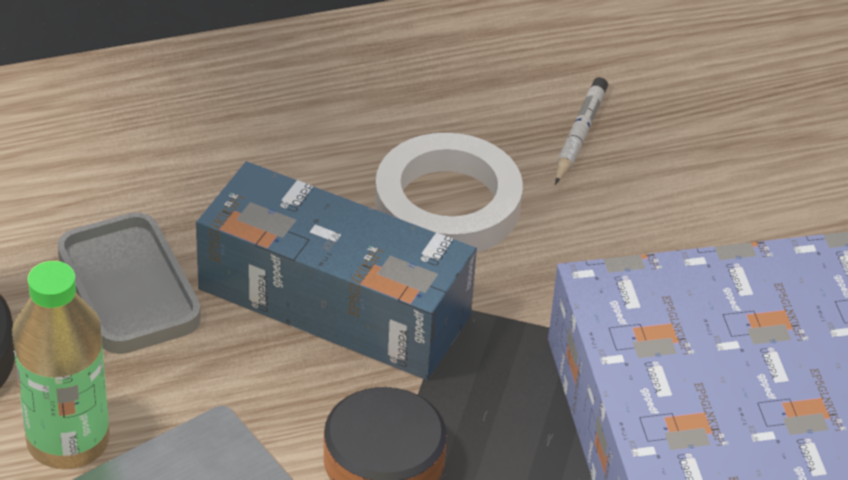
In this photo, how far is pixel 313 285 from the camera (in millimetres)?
1641

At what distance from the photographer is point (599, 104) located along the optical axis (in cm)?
186.6

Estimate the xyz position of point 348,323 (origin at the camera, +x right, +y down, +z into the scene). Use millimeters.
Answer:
(-55, 60, 1651)

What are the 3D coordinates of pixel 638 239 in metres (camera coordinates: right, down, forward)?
(0.166, 0.000, 1.767)

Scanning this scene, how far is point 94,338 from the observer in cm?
151.5

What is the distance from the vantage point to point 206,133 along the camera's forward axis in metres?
1.832

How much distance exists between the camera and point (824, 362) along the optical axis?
1.572 m

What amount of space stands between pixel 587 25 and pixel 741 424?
20.68 inches

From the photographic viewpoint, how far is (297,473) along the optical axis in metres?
1.588

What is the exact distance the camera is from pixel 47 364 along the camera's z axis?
4.937ft

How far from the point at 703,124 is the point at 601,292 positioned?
0.305 m

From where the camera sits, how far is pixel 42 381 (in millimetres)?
1518

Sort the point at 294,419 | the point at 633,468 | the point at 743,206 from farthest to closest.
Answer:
the point at 743,206
the point at 294,419
the point at 633,468

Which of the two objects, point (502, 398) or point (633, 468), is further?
point (502, 398)

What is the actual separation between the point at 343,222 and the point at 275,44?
301 mm

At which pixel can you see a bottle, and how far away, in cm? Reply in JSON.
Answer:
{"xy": [60, 371], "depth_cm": 151.0}

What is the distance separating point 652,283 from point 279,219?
0.901ft

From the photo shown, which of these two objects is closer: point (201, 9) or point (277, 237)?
point (277, 237)
